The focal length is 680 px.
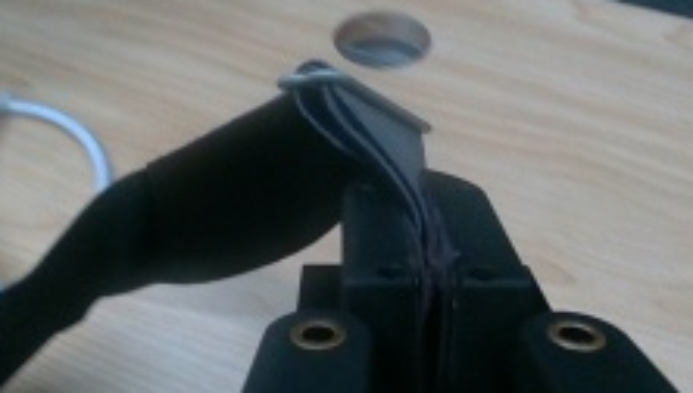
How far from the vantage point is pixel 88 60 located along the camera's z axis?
336 millimetres

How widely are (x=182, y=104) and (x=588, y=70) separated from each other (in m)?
0.195

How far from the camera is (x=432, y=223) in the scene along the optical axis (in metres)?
0.091

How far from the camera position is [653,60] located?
33.7cm

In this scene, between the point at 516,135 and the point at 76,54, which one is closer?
the point at 516,135

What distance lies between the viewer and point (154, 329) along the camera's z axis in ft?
0.773

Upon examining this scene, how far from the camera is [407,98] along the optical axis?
317mm

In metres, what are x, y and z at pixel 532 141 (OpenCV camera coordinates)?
(0.081, -0.024, 0.298)

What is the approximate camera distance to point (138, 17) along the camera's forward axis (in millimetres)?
360

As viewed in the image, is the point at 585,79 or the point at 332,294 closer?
the point at 332,294

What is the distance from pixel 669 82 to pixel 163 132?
239 millimetres

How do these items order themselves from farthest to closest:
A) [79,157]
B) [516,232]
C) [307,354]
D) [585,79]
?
[585,79] > [79,157] > [516,232] > [307,354]

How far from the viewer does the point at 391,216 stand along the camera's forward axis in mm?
94

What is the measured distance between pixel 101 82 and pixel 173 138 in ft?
0.183

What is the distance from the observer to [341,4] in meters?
0.368

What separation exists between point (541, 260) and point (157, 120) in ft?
0.582

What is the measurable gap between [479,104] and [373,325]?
25.0 cm

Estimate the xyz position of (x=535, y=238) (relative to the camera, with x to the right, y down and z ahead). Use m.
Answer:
(0.073, 0.016, 0.263)

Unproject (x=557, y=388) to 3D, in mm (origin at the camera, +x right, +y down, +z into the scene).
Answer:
(20, 18, 64)

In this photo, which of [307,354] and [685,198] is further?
[685,198]

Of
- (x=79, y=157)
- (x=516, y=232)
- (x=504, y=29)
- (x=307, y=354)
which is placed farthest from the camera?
(x=504, y=29)

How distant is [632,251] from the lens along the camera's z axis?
259 mm

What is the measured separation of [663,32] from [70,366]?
12.58 inches
